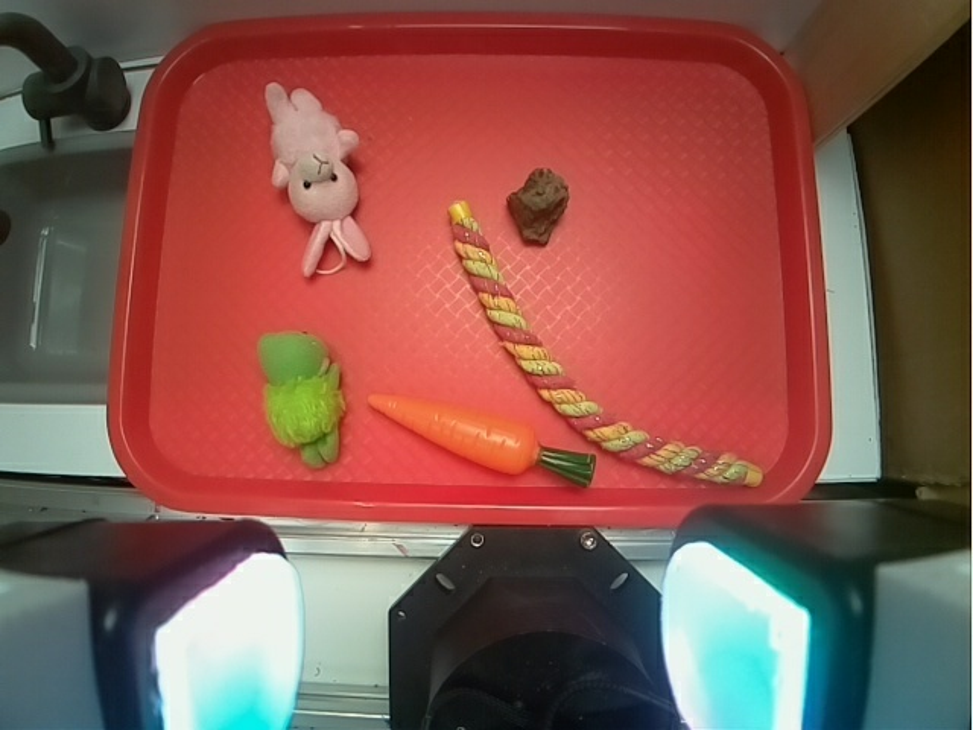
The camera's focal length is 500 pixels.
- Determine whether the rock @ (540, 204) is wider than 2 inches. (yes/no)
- No.
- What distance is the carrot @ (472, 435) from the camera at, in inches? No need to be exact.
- ~11 inches.
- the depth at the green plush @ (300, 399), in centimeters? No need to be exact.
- ~28 centimeters.
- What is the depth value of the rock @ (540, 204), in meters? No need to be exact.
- ~0.29 meters.
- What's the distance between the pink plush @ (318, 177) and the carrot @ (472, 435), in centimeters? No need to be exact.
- ~17 centimeters.
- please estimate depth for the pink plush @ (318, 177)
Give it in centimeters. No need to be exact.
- ~29 centimeters.
